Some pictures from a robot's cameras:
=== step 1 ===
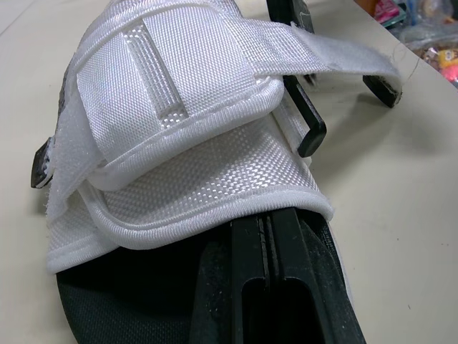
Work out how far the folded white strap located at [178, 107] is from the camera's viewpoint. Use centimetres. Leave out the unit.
7.2

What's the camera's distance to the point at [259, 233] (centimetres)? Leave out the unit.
6.5

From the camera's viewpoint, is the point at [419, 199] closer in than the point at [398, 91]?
yes

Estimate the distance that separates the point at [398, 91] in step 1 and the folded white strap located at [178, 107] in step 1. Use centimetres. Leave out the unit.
11.9

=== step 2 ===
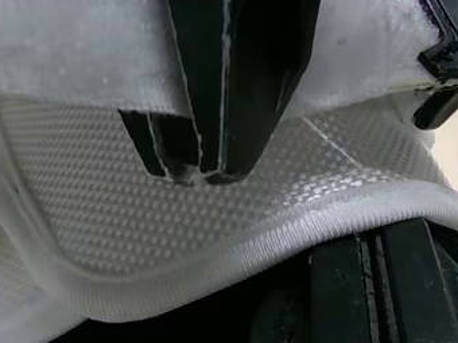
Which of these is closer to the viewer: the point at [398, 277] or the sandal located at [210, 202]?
point at [398, 277]

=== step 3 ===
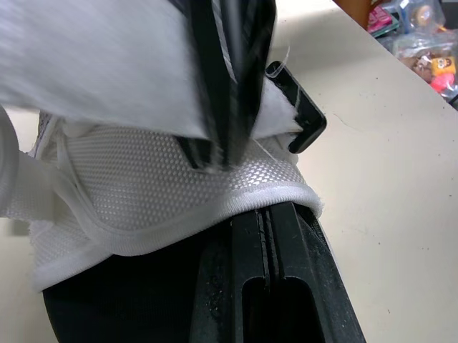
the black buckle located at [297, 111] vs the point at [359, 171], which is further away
point at [359, 171]

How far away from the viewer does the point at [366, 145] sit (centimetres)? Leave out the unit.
13.5

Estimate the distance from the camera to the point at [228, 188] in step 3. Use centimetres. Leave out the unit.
7.3

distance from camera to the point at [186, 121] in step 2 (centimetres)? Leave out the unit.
6.2

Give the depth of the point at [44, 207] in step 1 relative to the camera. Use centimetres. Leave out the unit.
13.3

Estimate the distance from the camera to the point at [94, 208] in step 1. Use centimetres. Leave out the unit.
8.4

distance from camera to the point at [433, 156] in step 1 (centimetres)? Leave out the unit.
12.1

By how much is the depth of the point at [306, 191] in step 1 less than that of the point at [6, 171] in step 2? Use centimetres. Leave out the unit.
4.6

